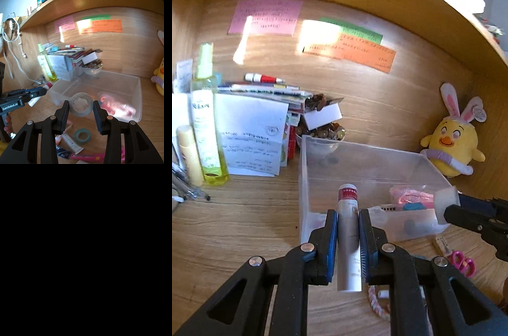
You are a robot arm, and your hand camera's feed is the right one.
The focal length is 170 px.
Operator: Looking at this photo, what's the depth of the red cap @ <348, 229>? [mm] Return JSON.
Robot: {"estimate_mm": 110}
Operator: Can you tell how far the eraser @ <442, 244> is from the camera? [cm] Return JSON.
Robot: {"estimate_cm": 22}
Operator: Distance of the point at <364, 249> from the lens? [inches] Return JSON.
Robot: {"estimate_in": 3}
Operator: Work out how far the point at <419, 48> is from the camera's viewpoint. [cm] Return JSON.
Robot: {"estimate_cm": 32}
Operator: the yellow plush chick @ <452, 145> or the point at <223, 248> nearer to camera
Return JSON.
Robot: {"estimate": "point at <223, 248>"}
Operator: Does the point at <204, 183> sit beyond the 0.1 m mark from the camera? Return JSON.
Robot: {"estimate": true}
